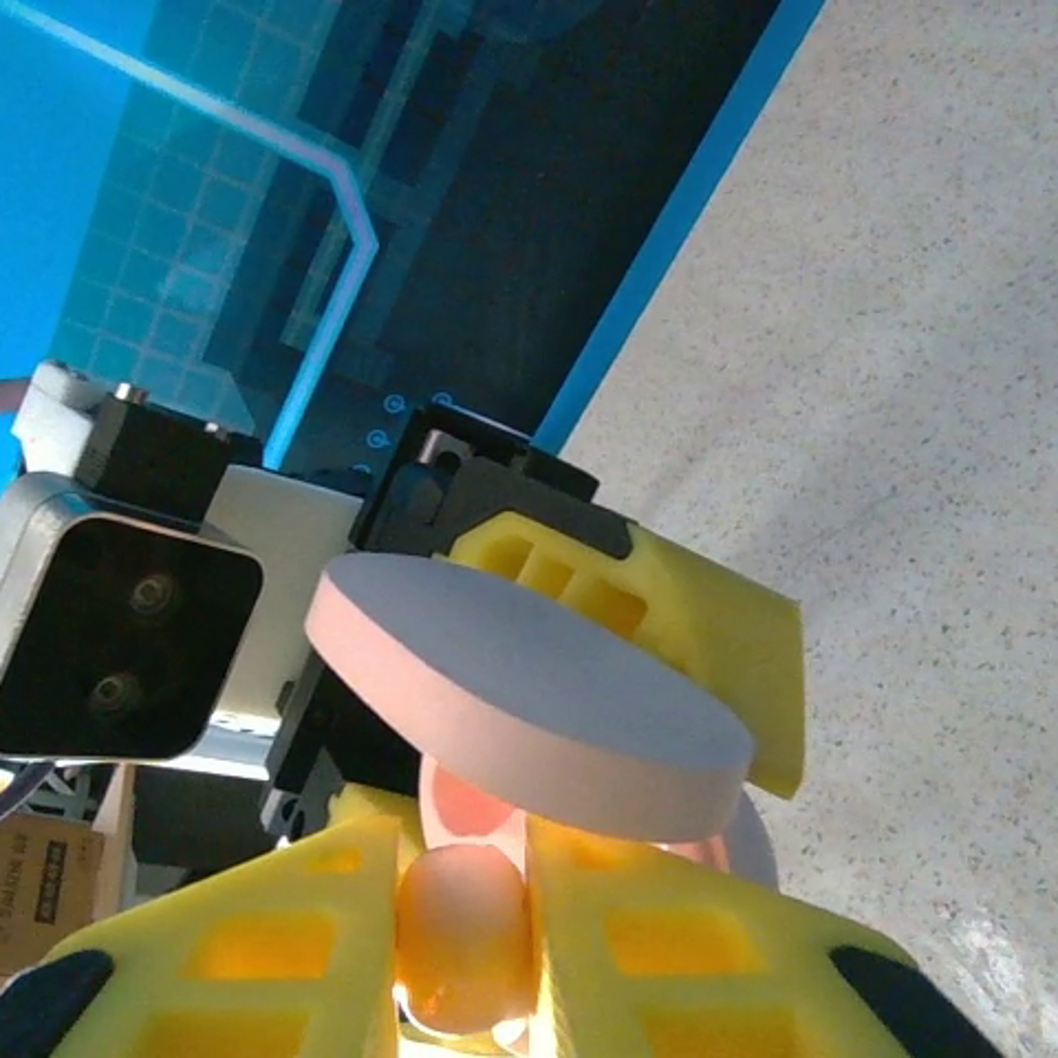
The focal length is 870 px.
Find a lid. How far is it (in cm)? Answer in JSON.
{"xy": [519, 697], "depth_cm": 8.4}
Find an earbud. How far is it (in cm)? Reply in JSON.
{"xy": [461, 926], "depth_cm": 8.1}
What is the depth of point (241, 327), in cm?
70.9
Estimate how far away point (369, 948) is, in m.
0.06
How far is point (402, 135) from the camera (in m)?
0.66
